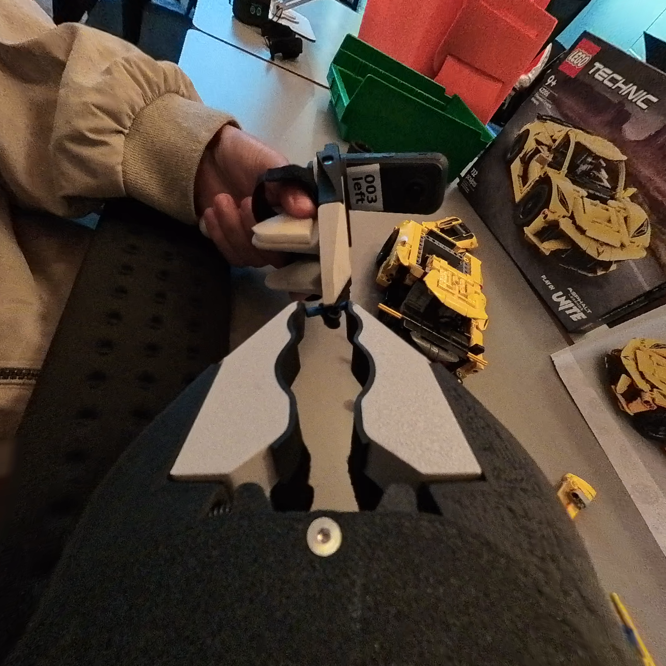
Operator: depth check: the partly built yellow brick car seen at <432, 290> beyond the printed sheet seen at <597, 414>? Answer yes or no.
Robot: No.
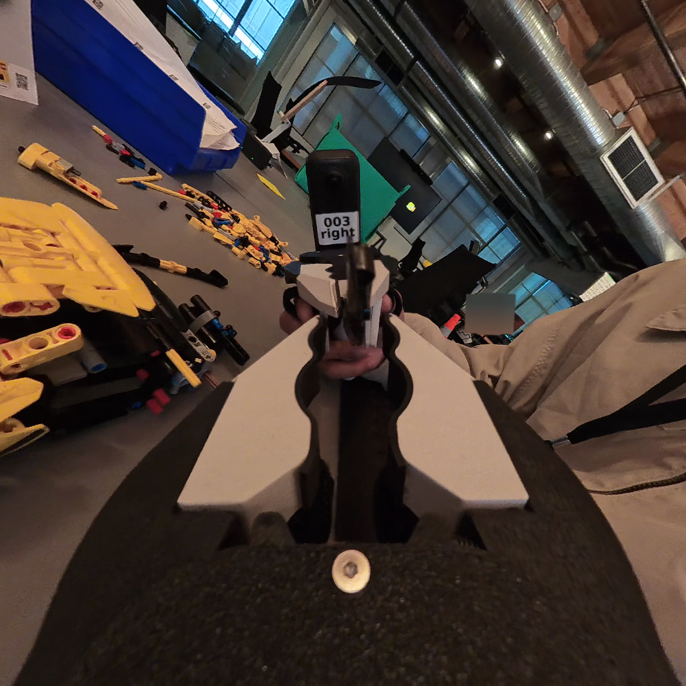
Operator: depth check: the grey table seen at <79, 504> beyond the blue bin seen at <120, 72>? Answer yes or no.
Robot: No.
